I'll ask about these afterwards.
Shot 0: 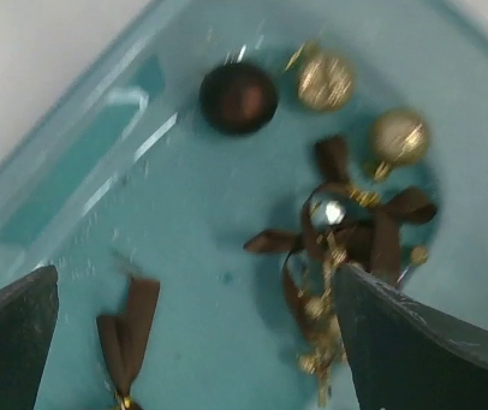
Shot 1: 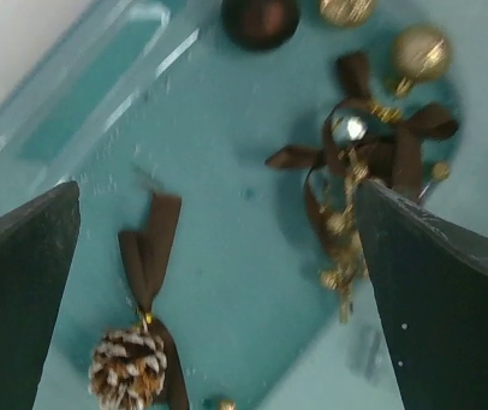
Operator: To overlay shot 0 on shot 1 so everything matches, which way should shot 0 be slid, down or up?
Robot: up
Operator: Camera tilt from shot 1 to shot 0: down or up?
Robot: up
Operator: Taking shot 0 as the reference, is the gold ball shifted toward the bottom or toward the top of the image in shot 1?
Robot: toward the top
